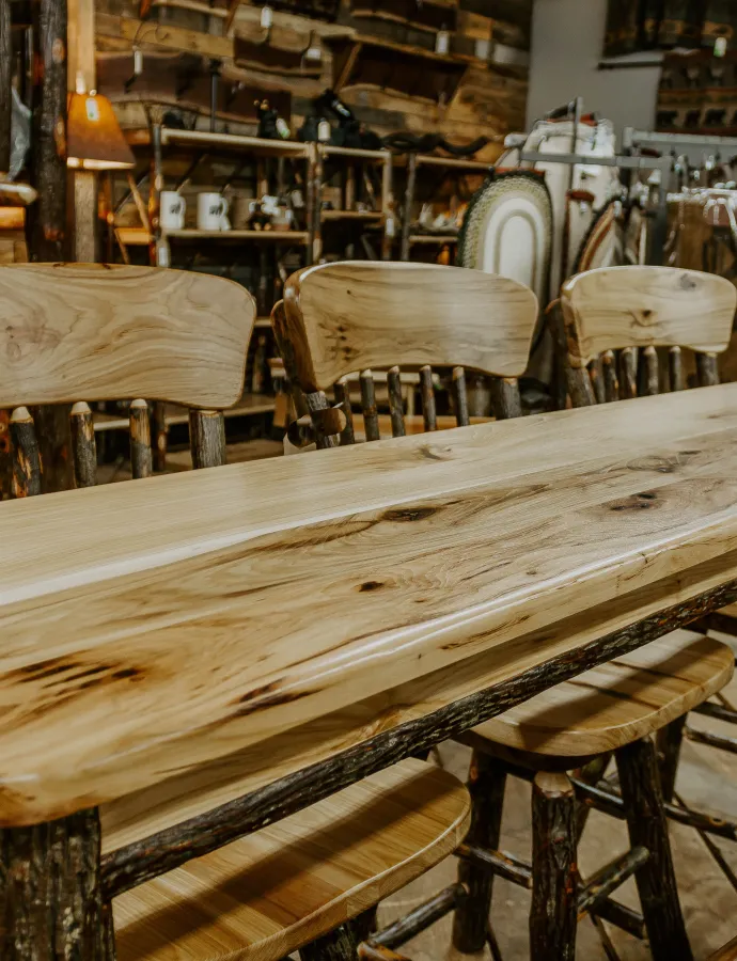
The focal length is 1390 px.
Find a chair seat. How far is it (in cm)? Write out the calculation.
Pixel: (614, 699)
Edges: (473, 746), (734, 657)
Span in pixels = sqrt((734 - 473)**2 + (746 - 657)**2) = 276 px
Physical span ~ 42.9 cm
Depth = focal length * physical span / span in pixels = 1390 * 42.9 / 276 = 216.1 cm
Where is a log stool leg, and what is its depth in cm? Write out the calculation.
Pixel: (479, 838)
Edges: (468, 954), (489, 757)
Span in pixels = sqrt((489 - 468)**2 + (954 - 757)**2) = 198 px
Physical span ~ 33.4 cm
Depth = focal length * physical span / span in pixels = 1390 * 33.4 / 198 = 234.5 cm
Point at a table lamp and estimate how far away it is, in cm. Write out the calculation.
Pixel: (92, 159)
Edges: (85, 262), (94, 91)
Span in pixels = sqrt((94 - 85)**2 + (262 - 91)**2) = 171 px
Physical span ~ 58.9 cm
Depth = focal length * physical span / span in pixels = 1390 * 58.9 / 171 = 478.8 cm
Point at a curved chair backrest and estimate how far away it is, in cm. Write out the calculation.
Pixel: (401, 334)
Edges: (279, 341), (533, 328)
Span in pixels = sqrt((533 - 279)**2 + (341 - 328)**2) = 254 px
Physical span ~ 44.9 cm
Depth = focal length * physical span / span in pixels = 1390 * 44.9 / 254 = 245.7 cm
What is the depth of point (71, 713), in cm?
135.7
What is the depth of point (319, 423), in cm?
228.5
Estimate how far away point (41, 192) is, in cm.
434.8
